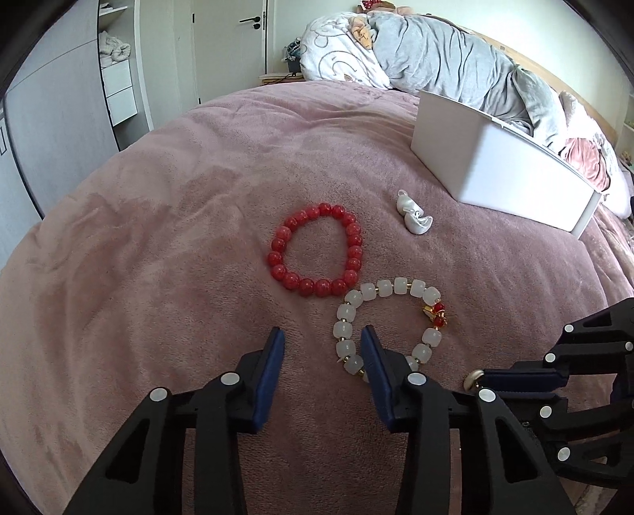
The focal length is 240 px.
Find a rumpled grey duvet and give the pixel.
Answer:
(456, 60)

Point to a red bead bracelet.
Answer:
(317, 251)

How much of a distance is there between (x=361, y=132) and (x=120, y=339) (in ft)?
1.081

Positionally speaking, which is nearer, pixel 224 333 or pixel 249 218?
pixel 224 333

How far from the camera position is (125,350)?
0.093 metres

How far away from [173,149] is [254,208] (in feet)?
0.484

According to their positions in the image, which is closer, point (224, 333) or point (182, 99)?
point (224, 333)

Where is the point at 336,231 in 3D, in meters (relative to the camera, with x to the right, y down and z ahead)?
(0.012, -0.029, 0.167)

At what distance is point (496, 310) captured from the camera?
5.32 inches

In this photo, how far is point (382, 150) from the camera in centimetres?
25.1

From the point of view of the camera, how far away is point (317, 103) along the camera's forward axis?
1.139ft

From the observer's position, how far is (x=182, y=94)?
5.032 feet

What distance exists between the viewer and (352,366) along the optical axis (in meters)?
0.111

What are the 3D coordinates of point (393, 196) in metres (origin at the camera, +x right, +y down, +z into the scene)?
(0.064, -0.067, 0.198)

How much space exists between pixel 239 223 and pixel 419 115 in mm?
284

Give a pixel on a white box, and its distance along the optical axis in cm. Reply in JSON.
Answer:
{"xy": [495, 170], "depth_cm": 17.9}

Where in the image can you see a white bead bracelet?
[390, 322]

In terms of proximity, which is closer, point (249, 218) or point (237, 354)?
point (237, 354)

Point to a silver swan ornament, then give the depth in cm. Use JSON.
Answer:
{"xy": [414, 215], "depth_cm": 17.9}

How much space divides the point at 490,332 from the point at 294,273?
13.1 centimetres

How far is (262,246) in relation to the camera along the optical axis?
0.150m

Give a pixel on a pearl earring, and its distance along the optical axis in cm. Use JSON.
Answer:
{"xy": [473, 378], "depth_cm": 10.6}

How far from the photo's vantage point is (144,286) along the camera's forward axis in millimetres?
119
